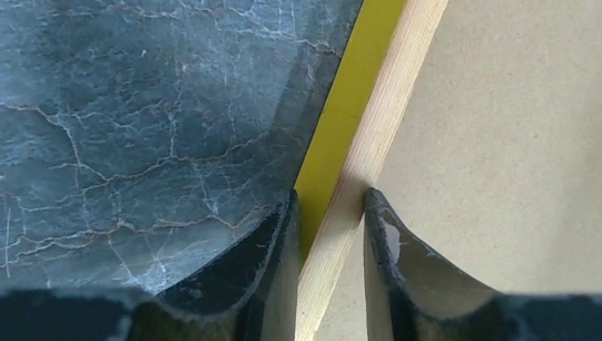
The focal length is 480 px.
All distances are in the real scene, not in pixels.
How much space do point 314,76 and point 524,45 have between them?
9.0 centimetres

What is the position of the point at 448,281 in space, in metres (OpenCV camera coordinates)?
(0.025, 0.018, 0.080)

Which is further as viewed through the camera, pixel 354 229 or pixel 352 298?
pixel 352 298

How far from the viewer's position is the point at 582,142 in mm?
221

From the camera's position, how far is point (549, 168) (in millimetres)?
214

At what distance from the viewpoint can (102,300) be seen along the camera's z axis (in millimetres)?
36

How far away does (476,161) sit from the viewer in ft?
0.613

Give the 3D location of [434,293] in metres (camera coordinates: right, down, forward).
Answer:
(0.021, 0.019, 0.074)

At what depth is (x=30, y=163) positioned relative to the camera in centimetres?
11.8

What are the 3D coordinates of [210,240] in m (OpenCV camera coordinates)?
(-0.027, 0.021, 0.149)

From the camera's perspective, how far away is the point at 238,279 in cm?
8.4

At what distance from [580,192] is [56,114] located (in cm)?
23.4

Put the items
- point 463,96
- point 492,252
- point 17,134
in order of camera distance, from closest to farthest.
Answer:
1. point 17,134
2. point 463,96
3. point 492,252

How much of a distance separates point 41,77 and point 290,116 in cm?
6.6

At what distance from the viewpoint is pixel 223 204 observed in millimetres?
146

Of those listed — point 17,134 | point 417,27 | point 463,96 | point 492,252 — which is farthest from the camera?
point 492,252

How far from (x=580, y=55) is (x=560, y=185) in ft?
0.208

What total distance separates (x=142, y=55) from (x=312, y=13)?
1.91 inches

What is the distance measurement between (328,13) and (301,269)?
0.076 m

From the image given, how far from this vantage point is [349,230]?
0.151 metres

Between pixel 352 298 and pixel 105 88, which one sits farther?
pixel 352 298

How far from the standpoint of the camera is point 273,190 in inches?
6.03

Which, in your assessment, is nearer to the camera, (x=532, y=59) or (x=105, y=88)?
(x=105, y=88)
